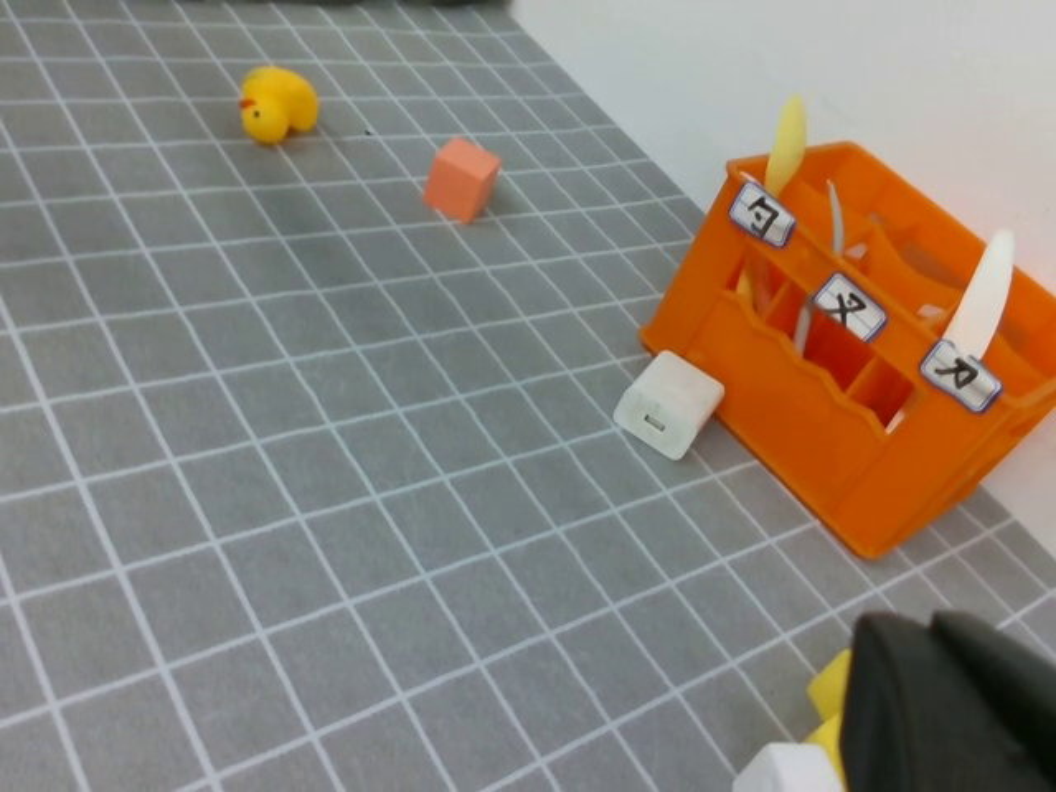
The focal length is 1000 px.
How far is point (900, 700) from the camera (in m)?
0.096
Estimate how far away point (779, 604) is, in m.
0.518
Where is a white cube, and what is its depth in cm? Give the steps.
Pixel: (672, 400)
Opposite edges: (643, 440), (692, 367)
Size in pixels = √((692 − 643)² + (440 − 367)²) = 88 px
True size ≈ 5.1 cm
Depth = focal length × true size ÷ size in pixels = 1000 × 5.1 ÷ 88 = 58.0 cm
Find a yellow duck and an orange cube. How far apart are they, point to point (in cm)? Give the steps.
Yellow duck: pixel (281, 103), depth ≈ 64.3 cm
Orange cube: pixel (464, 174), depth ≈ 65.3 cm
Difference in the image plane ≈ 12.3 cm
Depth difference = 65.3 − 64.3 = 1.0 cm
Total distance = √(difference in the image plane² + depth difference²) = √(12.3² + 1.0²) = 12.3 cm
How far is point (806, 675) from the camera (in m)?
0.493
